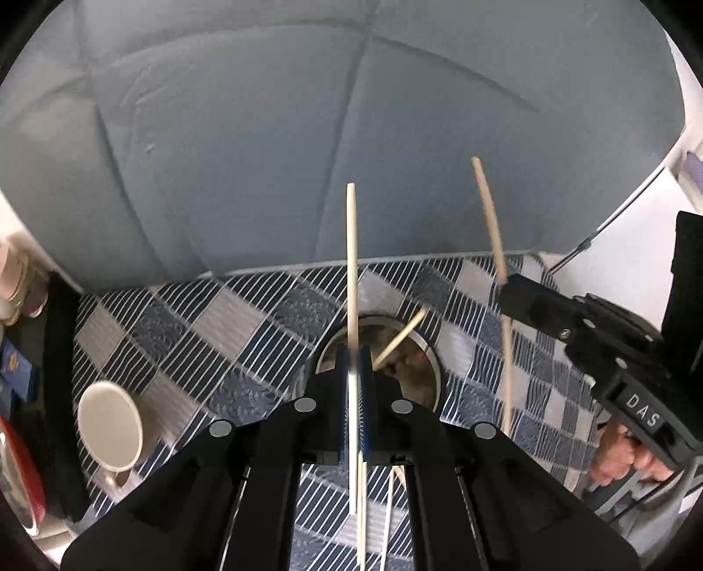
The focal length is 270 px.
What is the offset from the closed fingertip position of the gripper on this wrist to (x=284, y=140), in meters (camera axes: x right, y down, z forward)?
(-0.062, -0.171, 0.087)

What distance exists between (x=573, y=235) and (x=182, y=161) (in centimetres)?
92.8

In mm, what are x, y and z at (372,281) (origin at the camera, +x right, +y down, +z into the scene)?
(33, -9, 421)

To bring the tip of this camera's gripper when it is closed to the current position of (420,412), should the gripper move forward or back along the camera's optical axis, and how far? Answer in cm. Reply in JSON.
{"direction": "back", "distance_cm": 6.0}

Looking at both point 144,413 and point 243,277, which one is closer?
point 144,413

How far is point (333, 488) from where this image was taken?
0.829 ft

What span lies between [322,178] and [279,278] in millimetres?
168

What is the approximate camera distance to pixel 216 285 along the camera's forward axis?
348mm

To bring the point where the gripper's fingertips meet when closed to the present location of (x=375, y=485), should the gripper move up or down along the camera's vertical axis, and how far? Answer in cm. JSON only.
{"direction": "down", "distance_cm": 20.8}

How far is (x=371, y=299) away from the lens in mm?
403

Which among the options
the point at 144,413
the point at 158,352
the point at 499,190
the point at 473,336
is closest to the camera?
the point at 144,413

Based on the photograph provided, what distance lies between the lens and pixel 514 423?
0.348 metres

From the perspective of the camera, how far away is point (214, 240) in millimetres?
303

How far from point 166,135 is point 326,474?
1.282 feet

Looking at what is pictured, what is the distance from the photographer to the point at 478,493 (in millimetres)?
44

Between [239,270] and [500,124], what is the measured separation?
40.7cm

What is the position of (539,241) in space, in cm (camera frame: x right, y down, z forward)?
(49.3, -12.0, 57.5)

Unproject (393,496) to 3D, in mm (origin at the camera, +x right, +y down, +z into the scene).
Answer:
(52, 261, 257)

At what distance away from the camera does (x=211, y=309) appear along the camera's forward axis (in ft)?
1.078

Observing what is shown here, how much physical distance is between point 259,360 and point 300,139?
258 mm

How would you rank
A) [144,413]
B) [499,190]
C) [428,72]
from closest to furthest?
[428,72] → [144,413] → [499,190]

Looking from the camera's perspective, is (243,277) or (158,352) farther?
(243,277)

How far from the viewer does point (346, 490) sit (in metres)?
0.255

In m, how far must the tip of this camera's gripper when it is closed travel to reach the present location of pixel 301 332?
0.229

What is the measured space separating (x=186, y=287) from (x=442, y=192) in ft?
1.265

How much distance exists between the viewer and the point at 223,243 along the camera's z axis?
1.029 feet

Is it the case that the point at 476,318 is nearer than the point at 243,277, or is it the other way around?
the point at 243,277
